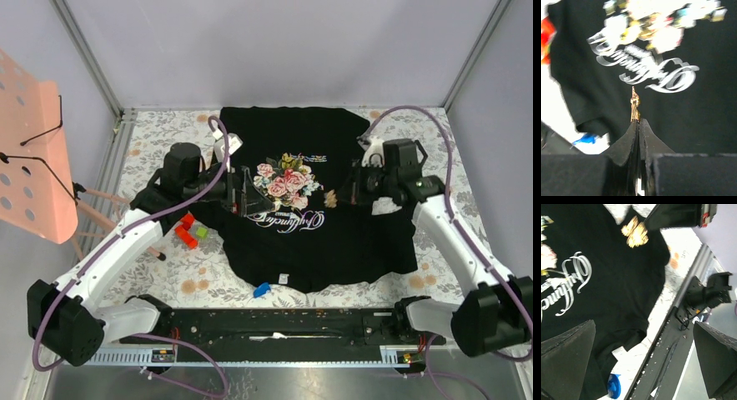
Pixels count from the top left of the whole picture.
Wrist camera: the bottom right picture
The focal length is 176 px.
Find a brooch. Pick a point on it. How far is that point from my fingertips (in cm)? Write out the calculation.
Where the fingertips would meet: pixel (644, 325), depth ≈ 14.9 cm
Brooch: pixel (635, 231), depth ≈ 28.2 cm
Forward = object depth − fingertip depth = 28.2 − 14.9 = 13.3 cm
Right of the fingertips ≈ -1.6 cm
Down from the fingertips ≈ -13.5 cm
Distance = √(forward² + right² + down²) = √(13.3² + (-1.6)² + (-13.5)²) = 19.0 cm
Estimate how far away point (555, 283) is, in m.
0.343
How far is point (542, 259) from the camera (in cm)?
33.8
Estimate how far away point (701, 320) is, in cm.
61.5
